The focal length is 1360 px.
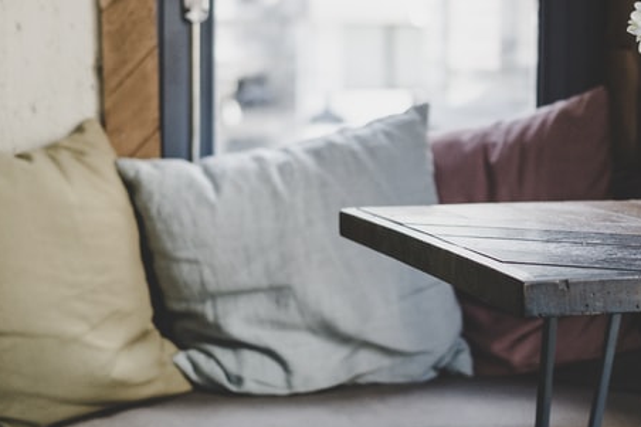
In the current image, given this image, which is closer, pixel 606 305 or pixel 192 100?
pixel 606 305

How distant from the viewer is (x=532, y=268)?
1.36m

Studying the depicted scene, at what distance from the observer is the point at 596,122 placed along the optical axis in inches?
104

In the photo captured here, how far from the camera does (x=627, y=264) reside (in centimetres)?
139

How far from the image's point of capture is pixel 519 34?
2903mm

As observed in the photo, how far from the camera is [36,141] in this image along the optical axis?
2674mm

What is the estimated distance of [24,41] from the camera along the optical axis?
8.73 ft

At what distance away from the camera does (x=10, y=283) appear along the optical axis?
93.3 inches

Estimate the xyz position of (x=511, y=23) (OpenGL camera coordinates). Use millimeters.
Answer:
(412, 411, -2900)

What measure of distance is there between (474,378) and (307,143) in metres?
0.55

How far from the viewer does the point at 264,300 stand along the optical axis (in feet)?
8.13

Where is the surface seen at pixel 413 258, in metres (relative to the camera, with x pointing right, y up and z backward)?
(0.11, -0.05, -1.61)

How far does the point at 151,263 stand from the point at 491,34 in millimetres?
892

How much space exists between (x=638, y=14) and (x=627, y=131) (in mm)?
1120

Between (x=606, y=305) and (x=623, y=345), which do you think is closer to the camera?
(x=606, y=305)

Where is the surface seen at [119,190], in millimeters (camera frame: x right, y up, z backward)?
(-365, 43, -2543)

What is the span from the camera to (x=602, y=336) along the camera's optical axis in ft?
8.22

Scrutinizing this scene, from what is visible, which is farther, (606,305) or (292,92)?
(292,92)

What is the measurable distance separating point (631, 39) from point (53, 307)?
1.26 m

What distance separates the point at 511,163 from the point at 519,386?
45cm

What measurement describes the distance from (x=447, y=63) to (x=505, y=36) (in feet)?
0.47
